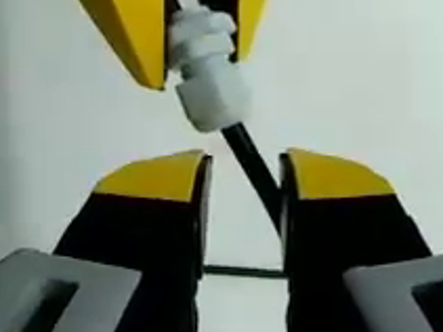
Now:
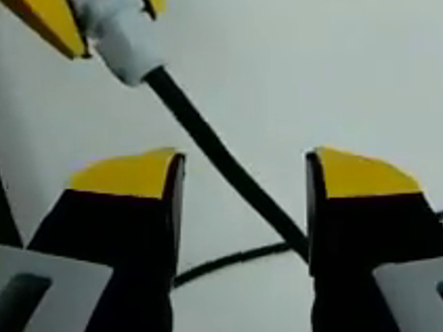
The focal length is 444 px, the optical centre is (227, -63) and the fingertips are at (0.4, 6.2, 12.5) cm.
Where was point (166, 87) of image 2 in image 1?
[239, 140]
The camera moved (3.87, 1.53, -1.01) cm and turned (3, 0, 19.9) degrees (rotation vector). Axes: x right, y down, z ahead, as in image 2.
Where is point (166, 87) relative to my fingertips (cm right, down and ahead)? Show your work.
Match in image 1: (239, 140)
Lens distortion: significant, but it mostly cancels in the depth
With the camera's turn undone = (239, 140) rotated by (-3, 0, -19.9) degrees = (313, 152)
Parallax in x = 313 - 166 = 147 px
Pixels from centre = 313 - 227 = 86 px
Depth = (focal length × move right - pixels from centre × move ahead) / parallax = (444 × 3.87 - 86 × (-1.01)) / 147 = (1718.28 - (-86.86)) / 147 = 1805.14 / 147 = 12.3 cm
Right of the camera ≈ -1.8 cm
Down from the camera ≈ 4.3 cm
From the fingertips = (right, down, depth) - fingertips = (-1.8, 4.3, 12.3) - (0.4, 6.2, 12.5) = (-2.2, -1.9, -0.2) cm
Between the fingers? no
